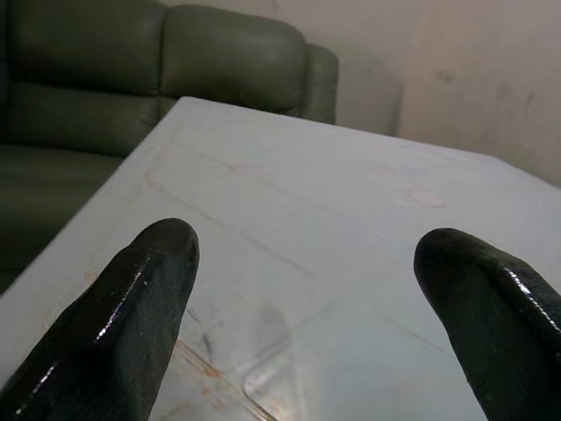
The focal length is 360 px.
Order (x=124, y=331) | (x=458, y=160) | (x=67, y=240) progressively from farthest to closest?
(x=458, y=160)
(x=67, y=240)
(x=124, y=331)

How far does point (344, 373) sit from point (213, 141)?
1.281ft

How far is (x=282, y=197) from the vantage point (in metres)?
0.384

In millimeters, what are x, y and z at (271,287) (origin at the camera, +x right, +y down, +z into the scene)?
(-8, 54, 246)

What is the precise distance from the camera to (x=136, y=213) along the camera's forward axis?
29.4 centimetres

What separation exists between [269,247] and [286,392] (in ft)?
0.423

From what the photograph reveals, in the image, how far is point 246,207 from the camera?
347mm

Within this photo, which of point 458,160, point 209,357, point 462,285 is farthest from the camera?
point 458,160

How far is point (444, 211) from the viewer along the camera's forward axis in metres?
0.442

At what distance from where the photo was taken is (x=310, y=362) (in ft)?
0.638

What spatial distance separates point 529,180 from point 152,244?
768mm

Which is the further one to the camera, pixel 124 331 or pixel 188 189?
pixel 188 189

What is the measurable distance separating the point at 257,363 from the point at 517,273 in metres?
0.147

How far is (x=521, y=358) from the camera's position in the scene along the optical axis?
2.53 inches

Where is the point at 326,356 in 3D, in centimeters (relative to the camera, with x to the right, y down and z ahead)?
(2.4, 8.3, 20.1)

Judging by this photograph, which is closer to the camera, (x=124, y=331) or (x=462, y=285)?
(x=124, y=331)

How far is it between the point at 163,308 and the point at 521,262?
0.077 metres

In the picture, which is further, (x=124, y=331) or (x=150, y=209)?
(x=150, y=209)

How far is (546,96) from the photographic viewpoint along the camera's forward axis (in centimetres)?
91.5

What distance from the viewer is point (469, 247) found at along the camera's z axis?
84 millimetres

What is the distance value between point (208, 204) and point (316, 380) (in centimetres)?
19.6

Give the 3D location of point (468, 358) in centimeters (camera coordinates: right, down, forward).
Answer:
(4.1, 3.3, 8.0)

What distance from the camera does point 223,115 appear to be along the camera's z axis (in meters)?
0.665
